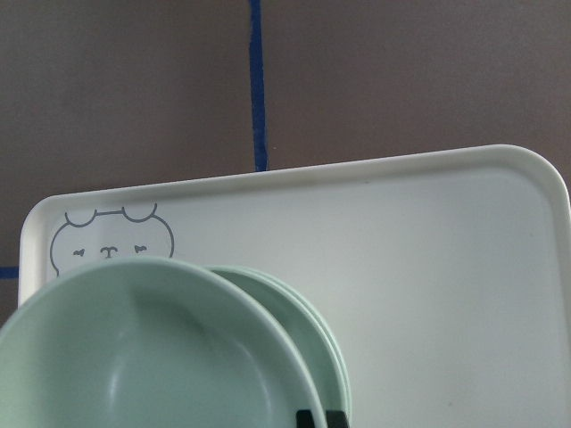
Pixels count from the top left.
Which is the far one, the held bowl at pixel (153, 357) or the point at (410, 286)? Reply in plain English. I think the point at (410, 286).
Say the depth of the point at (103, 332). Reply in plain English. 19.0 centimeters or so.
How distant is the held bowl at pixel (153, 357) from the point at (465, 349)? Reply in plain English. I get 17.2 centimeters.
